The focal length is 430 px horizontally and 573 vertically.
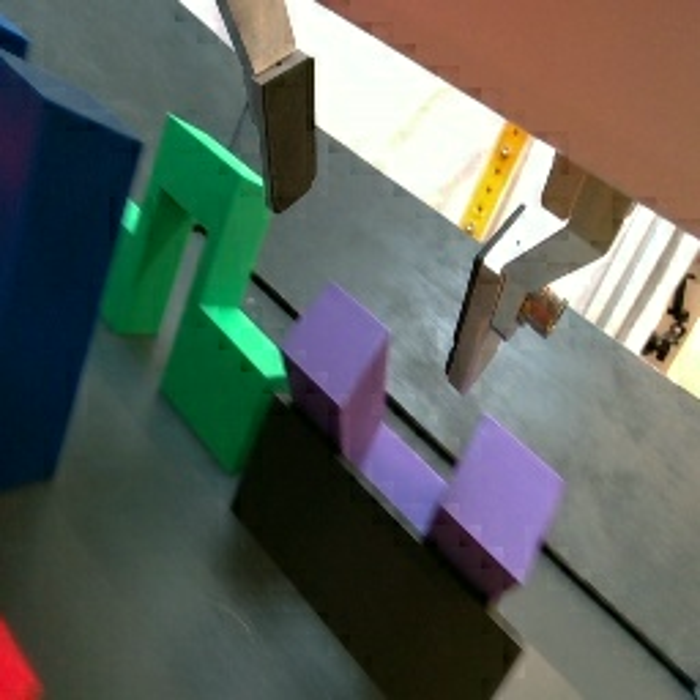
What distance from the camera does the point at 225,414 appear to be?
214 mm

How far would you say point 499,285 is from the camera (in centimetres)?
10.5

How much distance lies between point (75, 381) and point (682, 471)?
0.470 metres

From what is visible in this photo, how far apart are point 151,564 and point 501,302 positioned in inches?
5.35

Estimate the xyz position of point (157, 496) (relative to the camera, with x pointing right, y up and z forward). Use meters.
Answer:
(-0.077, -0.045, 0.178)

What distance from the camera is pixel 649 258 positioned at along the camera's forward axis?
511mm

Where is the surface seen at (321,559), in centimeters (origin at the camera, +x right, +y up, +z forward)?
(-0.8, -6.4, 17.7)

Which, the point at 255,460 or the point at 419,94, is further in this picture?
the point at 419,94

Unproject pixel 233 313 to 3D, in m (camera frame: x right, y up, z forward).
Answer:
(-0.060, 0.017, 0.237)

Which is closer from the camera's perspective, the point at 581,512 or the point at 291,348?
the point at 291,348

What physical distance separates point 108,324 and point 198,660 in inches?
6.80

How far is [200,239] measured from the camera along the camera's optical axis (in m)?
0.482

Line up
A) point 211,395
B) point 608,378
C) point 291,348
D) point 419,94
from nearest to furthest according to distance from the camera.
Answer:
point 291,348 < point 211,395 < point 608,378 < point 419,94

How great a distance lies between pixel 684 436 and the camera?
399 mm

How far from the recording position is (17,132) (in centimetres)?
11.0

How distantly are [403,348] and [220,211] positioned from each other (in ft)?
0.833

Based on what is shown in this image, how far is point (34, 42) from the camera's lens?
33.8 centimetres

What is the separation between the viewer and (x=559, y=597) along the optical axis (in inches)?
12.22

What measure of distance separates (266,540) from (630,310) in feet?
1.699

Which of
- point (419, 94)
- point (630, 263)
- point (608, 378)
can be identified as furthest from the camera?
point (419, 94)

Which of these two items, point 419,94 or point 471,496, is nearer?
point 471,496

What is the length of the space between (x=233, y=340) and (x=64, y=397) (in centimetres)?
7.9

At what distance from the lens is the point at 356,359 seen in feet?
0.507
